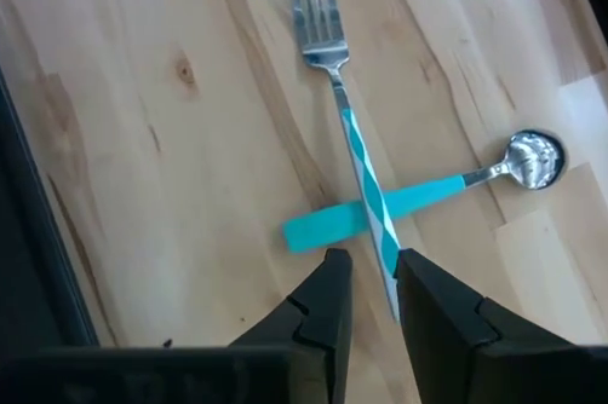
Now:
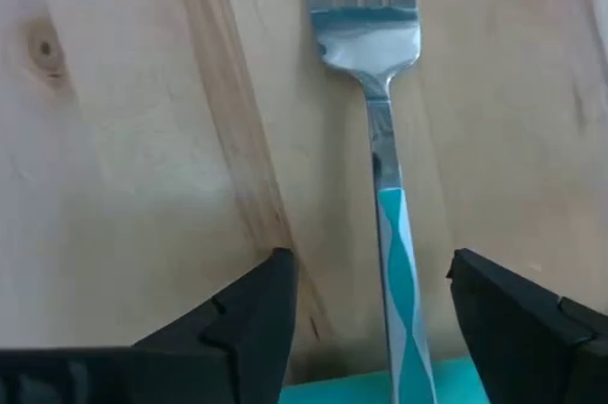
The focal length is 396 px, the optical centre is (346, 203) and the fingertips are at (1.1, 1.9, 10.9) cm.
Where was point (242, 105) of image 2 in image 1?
[275, 90]
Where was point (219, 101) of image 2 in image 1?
[264, 89]
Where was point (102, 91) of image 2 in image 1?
[211, 88]
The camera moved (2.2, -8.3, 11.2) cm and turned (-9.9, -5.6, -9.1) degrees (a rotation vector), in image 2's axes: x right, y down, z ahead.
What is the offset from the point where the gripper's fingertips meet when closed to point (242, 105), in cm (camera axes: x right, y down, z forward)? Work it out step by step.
Match in image 1: (275, 90)
Lens distortion: small
With the camera's turn undone = (275, 90) rotated by (9.9, 5.6, 9.1) degrees = (336, 6)
Disparity in y = 6 − 105 = -99 px
Pixels from centre = 6 − 203 = -197 px
Depth = (focal length × move down − pixels from centre × move ahead) ÷ disparity = (396 × (-8.3) − (-197) × 11.2) ÷ (-99) = (-3286.8 − (-2206.4)) ÷ (-99) = -1080.4 ÷ (-99) = 10.9 cm
Right of the camera = (x − centre x) × depth ÷ focal length = (242 − 346) × 10.9 ÷ 396 = -2.9 cm
Down from the camera = (y − centre y) × depth ÷ focal length = (105 − 203) × 10.9 ÷ 396 = -2.7 cm
From the fingertips = (right, down, depth) − fingertips = (-2.9, -2.7, 10.9) − (1.1, 1.9, 10.9) = (-4.0, -4.6, 0.0) cm
Between the fingers? no
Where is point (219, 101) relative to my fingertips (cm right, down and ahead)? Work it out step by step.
Match in image 1: (264, 89)
Lens distortion: small
With the camera's turn undone = (264, 89) rotated by (9.9, 5.6, 9.1) degrees = (325, 3)
Disparity in x = 325 − 219 = 106 px
Pixels from centre = 325 − 346 = -21 px
Depth = (focal length × move right − pixels from centre × move ahead) ÷ disparity = (396 × 2.2 − (-21) × 11.2) ÷ 106 = (871.2 − (-235.2)) ÷ 106 = 1106.4 ÷ 106 = 10.4 cm
Right of the camera = (x − centre x) × depth ÷ focal length = (219 − 346) × 10.4 ÷ 396 = -3.3 cm
Down from the camera = (y − centre y) × depth ÷ focal length = (101 − 203) × 10.4 ÷ 396 = -2.7 cm
From the fingertips = (right, down, depth) − fingertips = (-3.3, -2.7, 10.4) − (1.1, 1.9, 10.9) = (-4.4, -4.6, -0.5) cm
Between the fingers? no
